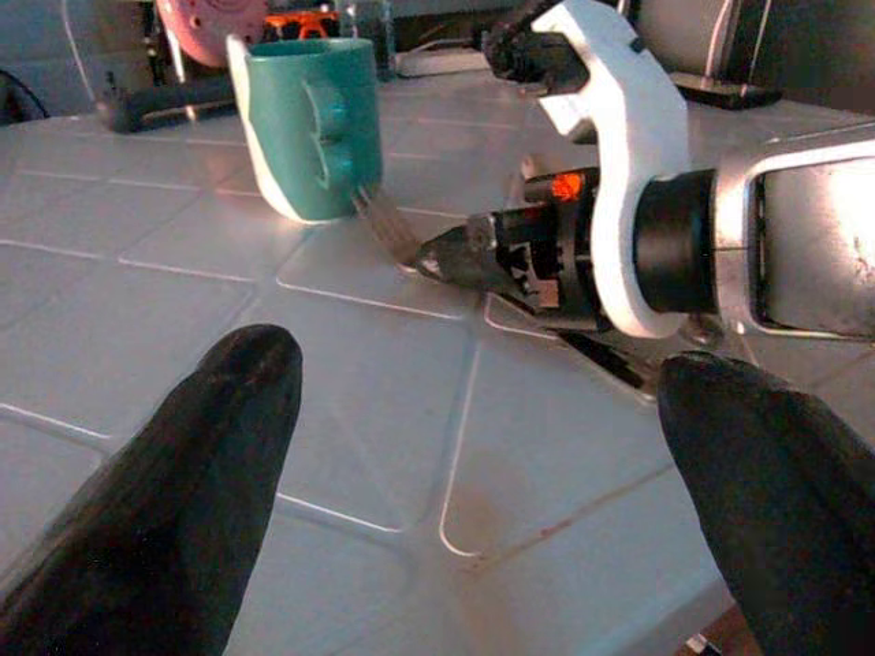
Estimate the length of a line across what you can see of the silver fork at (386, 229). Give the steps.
Actual size ≈ 2.1 cm
Endpoints: (374, 238), (404, 217)
Size in pixels = √((404 - 374)² + (238 - 217)²) = 37 px
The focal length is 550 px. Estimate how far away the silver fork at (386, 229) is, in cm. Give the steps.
Distance = focal length × actual size / size in pixels = 550 × 2.1 / 37 = 31.2 cm
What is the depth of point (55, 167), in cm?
43.9
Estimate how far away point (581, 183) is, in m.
0.191
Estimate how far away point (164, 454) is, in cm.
6.4
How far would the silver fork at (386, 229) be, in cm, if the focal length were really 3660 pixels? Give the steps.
Distance = focal length × actual size / size in pixels = 3660 × 2.1 / 37 = 207.7 cm
